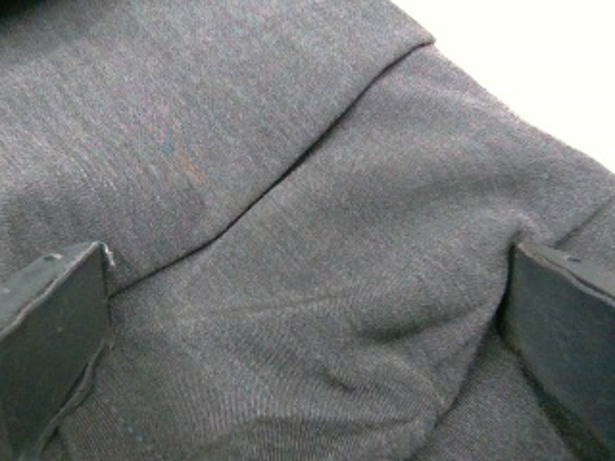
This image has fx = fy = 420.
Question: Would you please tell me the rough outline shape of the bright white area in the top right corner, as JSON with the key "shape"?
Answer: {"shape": "triangle"}

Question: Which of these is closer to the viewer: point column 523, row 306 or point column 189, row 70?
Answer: point column 523, row 306

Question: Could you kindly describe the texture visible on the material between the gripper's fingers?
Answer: It has a finely ribbed, heathered texture with soft creases and folds.

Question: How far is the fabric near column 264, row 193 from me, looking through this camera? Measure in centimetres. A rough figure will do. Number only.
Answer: 11

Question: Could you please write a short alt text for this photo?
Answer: Rumpled grey fabric lies between two dark gripper fingers, with a bright white area in the top right corner.

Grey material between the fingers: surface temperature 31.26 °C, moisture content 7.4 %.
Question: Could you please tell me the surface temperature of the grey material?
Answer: The surface temperature of the grey material is given as 31.26 °C.

